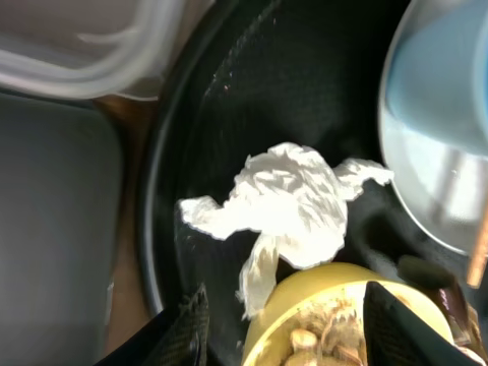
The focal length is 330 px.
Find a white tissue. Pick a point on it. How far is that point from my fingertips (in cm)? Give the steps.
Where the fingertips would meet: pixel (284, 300), depth: about 9.5 cm
White tissue: pixel (291, 193), depth: about 14.9 cm
Forward = object depth - fingertip depth = 14.9 - 9.5 = 5.4 cm
Right of the fingertips: about 0.2 cm
Down from the fingertips: about -2.9 cm
Total distance = sqrt(forward^2 + right^2 + down^2) = sqrt(5.4^2 + 0.2^2 + (-2.9)^2) = 6.1 cm
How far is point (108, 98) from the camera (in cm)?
15.7
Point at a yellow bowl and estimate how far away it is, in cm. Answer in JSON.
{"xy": [333, 278], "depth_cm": 16.4}
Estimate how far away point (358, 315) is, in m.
0.20
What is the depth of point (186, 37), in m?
0.16
